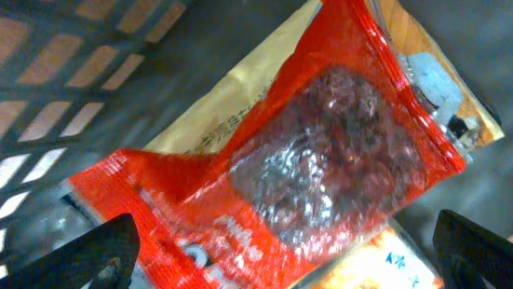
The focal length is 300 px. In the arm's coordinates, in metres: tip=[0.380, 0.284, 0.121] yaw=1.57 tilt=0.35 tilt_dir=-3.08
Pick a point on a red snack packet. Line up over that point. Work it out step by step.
Red snack packet: at (338, 150)
Where the gripper would land: (287, 193)
Error right in the picture ≈ 0.021 m
Error up in the picture ≈ 0.018 m
Picture right, in the arm's axes = (cos(yaw), sin(yaw)) = (cos(1.57), sin(1.57)) = (0.001, 1.000)
Picture up, in the arm's axes = (-sin(yaw), cos(yaw)) = (-1.000, 0.001)
Move = error right × picture right + error up × picture up = 0.021 × (0.001, 1.000) + 0.018 × (-1.000, 0.001) = (-0.018, 0.021) m
Target = tip + move = (0.380, 0.284) + (-0.018, 0.021) = (0.362, 0.305) m
Length of the move = √((-0.018)² + 0.021²) = 0.028 m
Lined up to begin with (within 0.02 m)? 0.028 ≥ 0.02, so no
